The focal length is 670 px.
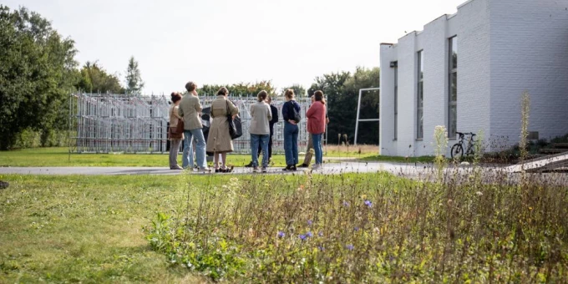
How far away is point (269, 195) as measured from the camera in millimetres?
7812

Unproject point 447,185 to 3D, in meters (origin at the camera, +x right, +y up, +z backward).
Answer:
(2.08, -0.55, -8.55)

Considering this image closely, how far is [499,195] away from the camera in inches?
307

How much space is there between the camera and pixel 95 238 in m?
6.35

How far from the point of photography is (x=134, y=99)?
3566 cm

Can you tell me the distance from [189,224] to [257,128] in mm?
9267

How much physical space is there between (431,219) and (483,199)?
3.34ft

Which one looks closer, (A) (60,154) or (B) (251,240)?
(B) (251,240)

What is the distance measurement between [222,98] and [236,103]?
60.5ft

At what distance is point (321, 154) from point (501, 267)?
11.5 m

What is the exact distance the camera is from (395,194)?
853 centimetres

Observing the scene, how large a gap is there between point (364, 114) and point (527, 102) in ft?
198

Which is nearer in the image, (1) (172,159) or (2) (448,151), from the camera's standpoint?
(1) (172,159)

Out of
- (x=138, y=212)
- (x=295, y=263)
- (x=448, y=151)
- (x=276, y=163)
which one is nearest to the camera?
(x=295, y=263)

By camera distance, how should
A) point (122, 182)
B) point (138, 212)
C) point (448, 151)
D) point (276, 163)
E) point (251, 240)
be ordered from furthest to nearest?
1. point (448, 151)
2. point (276, 163)
3. point (122, 182)
4. point (138, 212)
5. point (251, 240)

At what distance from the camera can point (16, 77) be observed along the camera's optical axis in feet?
148

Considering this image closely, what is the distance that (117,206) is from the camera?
873 cm

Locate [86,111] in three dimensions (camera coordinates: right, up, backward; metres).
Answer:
(-10.26, 1.58, -34.91)

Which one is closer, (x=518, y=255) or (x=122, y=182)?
(x=518, y=255)

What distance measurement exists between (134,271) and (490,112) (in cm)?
2088

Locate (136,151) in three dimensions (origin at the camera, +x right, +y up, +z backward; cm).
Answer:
(-766, -50, -3491)

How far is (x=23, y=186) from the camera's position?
36.6 feet

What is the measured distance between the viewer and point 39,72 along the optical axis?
5022 centimetres
